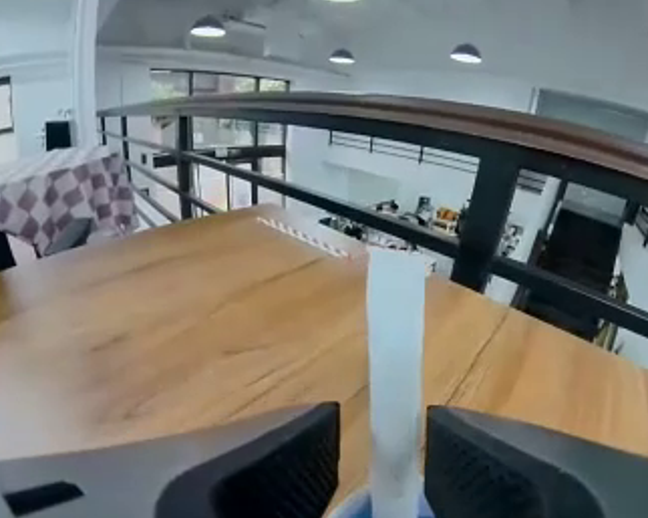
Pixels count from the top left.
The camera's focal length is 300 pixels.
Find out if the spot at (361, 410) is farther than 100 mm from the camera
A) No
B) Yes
B) Yes
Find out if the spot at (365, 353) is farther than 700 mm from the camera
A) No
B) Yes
A) No
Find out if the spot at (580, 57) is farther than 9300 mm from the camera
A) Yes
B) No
B) No
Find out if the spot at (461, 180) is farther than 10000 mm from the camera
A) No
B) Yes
A) No
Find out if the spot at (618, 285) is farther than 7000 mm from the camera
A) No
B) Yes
A) No
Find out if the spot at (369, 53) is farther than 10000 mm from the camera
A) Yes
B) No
B) No
